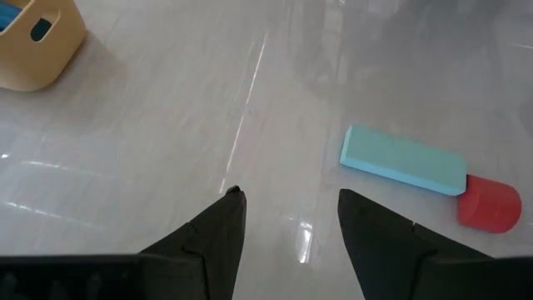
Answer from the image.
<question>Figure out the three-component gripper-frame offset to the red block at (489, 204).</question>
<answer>143 millimetres to the right, 42 millimetres down, 66 millimetres forward</answer>
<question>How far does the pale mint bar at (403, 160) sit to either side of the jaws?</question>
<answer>89 millimetres to the right</answer>
